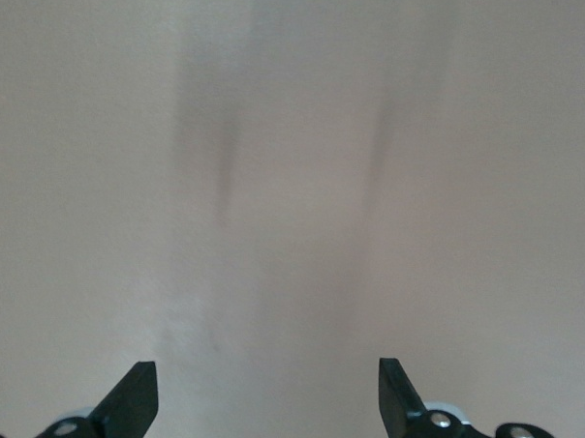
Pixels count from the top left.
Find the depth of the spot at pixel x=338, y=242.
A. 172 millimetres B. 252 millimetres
B.
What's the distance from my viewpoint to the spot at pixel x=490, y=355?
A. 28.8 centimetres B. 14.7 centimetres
A.
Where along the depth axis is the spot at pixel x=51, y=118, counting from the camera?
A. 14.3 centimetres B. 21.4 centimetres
B.
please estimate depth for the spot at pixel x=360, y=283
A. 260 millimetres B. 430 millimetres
A.
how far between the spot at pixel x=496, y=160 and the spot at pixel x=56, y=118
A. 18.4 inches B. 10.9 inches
B.
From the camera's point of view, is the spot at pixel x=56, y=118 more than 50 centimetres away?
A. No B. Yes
A.
